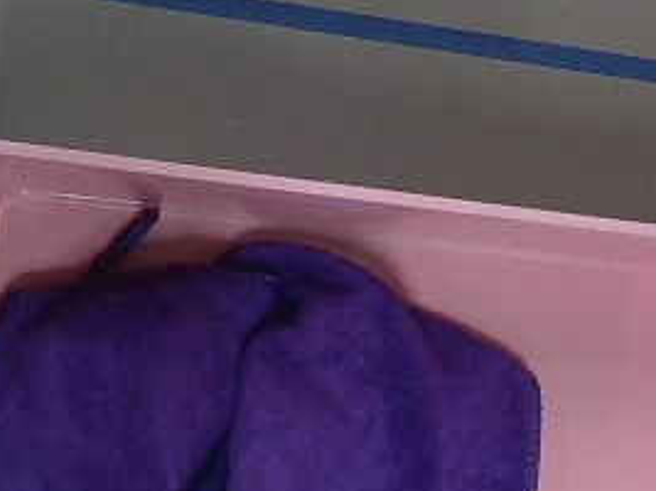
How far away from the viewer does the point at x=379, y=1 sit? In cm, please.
46.4 centimeters
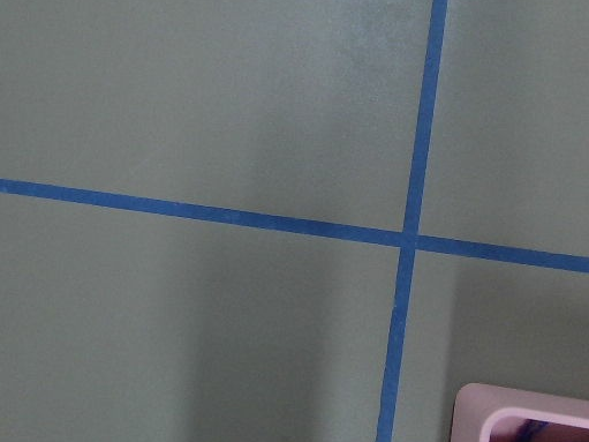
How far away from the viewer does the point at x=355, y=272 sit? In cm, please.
35.5 centimeters
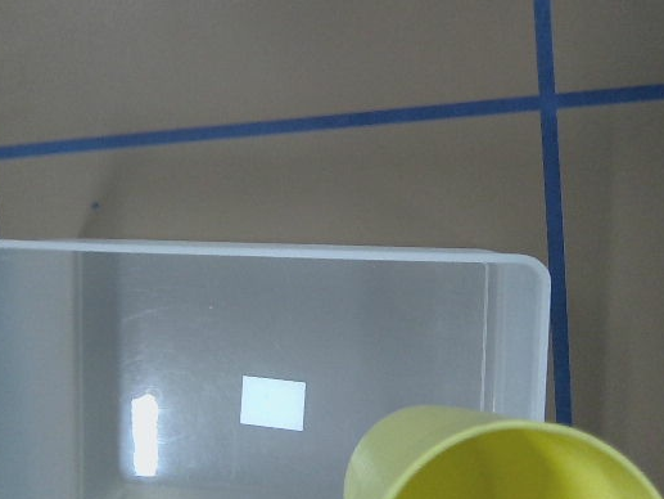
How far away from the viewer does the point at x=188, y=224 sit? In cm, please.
41.8 centimeters
